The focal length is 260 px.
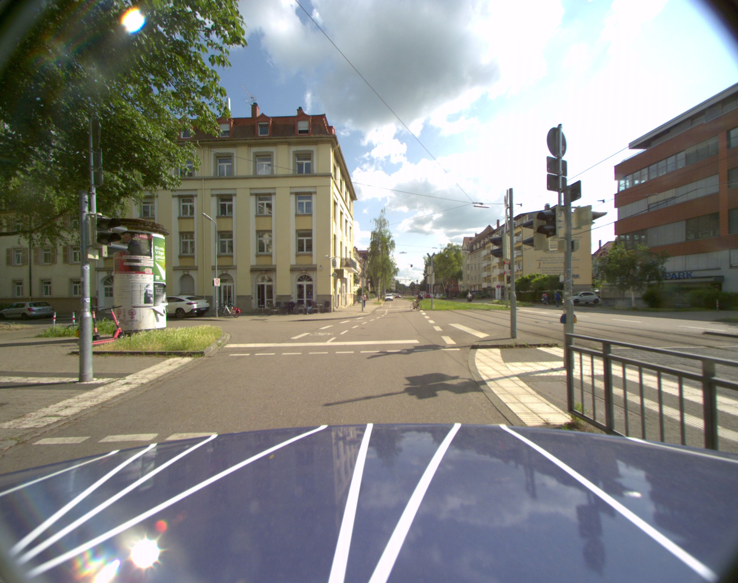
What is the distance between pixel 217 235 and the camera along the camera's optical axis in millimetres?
23879

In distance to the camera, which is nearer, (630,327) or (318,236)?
(630,327)

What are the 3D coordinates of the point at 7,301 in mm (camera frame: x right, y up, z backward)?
(-36081, -753, -25758)

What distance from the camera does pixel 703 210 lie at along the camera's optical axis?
29.4 metres

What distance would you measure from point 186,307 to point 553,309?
32359 mm

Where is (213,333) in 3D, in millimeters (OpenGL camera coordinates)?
(-5746, -1423, -9475)

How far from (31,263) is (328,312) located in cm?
2980

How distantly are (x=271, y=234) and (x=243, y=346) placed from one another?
16.9m

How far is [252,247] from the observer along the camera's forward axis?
23.0 metres

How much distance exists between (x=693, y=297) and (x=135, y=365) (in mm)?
38227

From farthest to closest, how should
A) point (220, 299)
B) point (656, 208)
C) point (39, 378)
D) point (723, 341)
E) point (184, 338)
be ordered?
point (656, 208)
point (220, 299)
point (723, 341)
point (184, 338)
point (39, 378)

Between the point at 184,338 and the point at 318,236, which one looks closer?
the point at 184,338

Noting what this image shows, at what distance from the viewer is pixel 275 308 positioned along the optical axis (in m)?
20.7

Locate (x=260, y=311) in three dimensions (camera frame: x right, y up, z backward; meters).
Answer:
(-9.74, -1.49, -22.94)

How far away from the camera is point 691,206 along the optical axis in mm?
30517

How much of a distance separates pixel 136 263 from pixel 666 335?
19.3 m

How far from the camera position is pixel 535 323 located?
13.7 m

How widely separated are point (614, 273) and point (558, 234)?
2545 cm

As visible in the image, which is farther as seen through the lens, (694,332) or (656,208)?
(656,208)

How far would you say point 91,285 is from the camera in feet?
79.3

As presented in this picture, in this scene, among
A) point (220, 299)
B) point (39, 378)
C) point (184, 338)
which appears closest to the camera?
point (39, 378)

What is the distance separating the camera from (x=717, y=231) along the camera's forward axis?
2837cm

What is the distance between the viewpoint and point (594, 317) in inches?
660
